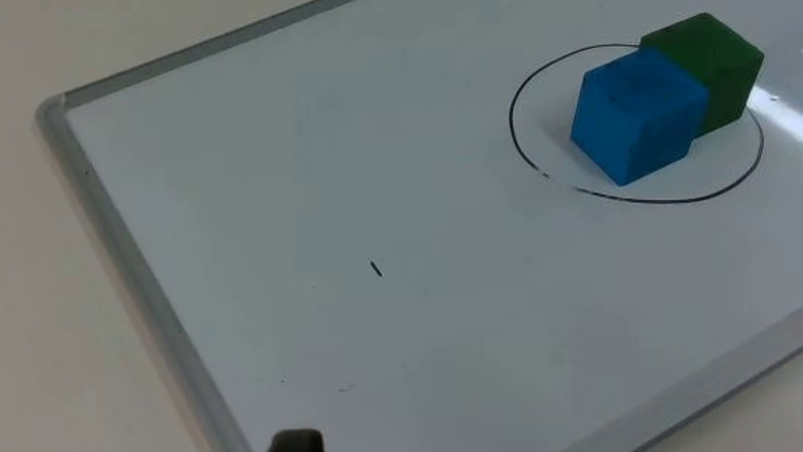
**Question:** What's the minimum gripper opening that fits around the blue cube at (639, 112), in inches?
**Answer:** about 3.0 inches

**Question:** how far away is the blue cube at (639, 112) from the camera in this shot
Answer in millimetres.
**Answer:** about 483 millimetres

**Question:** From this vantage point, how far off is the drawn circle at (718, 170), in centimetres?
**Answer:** about 52.0 centimetres

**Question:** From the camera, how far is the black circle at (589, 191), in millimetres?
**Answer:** about 515 millimetres

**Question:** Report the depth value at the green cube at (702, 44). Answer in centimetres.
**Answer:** about 51.4 centimetres

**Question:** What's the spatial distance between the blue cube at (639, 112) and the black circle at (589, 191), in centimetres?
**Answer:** about 5.5 centimetres

